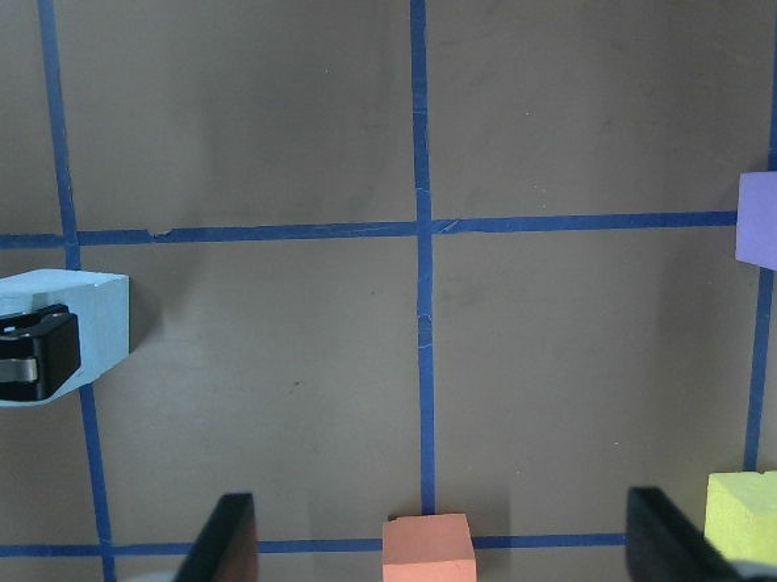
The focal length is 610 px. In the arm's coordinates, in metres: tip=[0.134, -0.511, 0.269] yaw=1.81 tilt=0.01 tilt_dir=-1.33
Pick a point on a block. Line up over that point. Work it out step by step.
Block: pixel (429, 552)
Spot straight below the gripper: (414, 323)
Gap right in the picture ≈ 0.006 m
Gap up in the picture ≈ -0.148 m
Picture right, in the arm's axes = (cos(yaw), sin(yaw)) = (cos(1.81), sin(1.81)) = (-0.237, 0.972)
Picture up, in the arm's axes = (-sin(yaw), cos(yaw)) = (-0.972, -0.237)
Move = gap right × picture right + gap up × picture up = 0.006 × (-0.237, 0.972) + (-0.148) × (-0.972, -0.237) = (0.142, 0.041) m
Goal = tip + move = (0.134, -0.511) + (0.142, 0.041) = (0.276, -0.470) m
Distance to move = √(0.142² + 0.041²) = 0.148 m
Lined up to begin with (within 0.02 m)? 0.148 ≥ 0.02, so no
